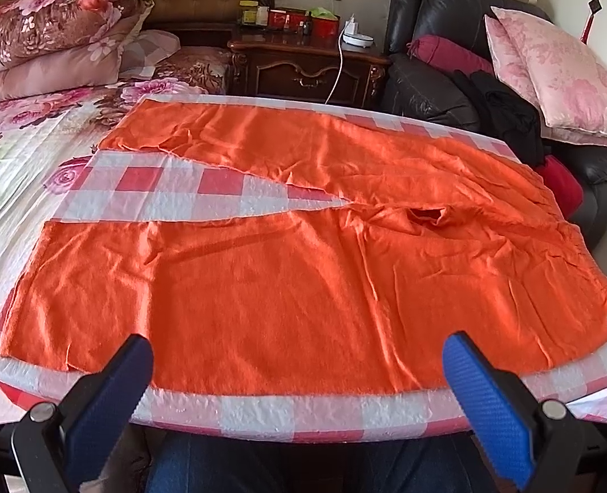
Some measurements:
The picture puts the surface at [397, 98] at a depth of 40.5 inches.
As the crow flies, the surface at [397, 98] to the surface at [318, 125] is 23.1 inches.
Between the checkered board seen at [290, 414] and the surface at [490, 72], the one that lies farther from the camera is the surface at [490, 72].
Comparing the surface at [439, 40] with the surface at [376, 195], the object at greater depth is the surface at [439, 40].
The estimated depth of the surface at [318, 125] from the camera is 23.0 inches.
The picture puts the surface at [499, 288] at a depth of 14.4 inches.
